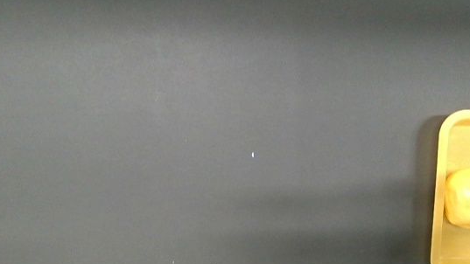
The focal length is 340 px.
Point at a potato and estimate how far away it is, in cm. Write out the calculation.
Pixel: (469, 199)
Endpoints: (469, 168), (469, 228)
Size in the image = 228 - 168 = 60 px
Real size ~ 8.9 cm
Depth = focal length * real size / size in the image = 340 * 8.9 / 60 = 50.4 cm
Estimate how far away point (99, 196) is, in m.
0.546
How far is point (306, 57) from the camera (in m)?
0.514
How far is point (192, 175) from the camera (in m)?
0.540
